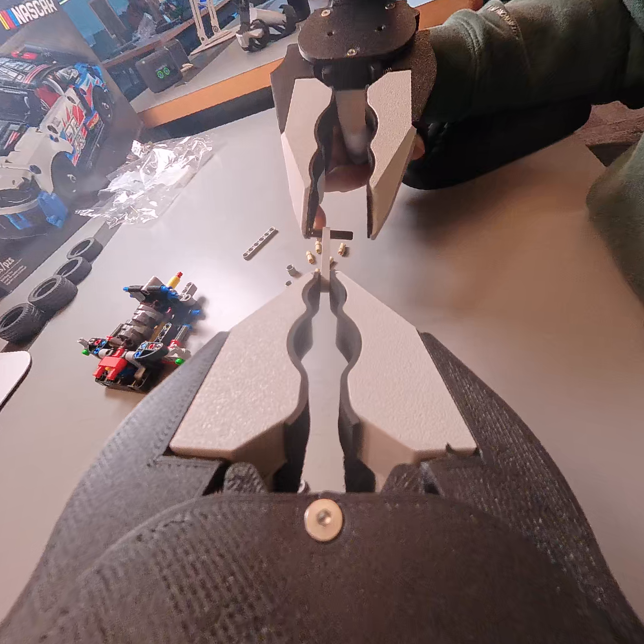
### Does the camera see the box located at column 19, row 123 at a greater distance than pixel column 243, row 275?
yes

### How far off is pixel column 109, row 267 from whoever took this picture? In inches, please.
15.8

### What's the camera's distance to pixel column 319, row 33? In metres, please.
0.187

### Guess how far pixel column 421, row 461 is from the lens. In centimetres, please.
6.5

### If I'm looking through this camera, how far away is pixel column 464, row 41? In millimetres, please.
229

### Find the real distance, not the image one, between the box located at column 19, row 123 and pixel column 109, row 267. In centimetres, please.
26.2

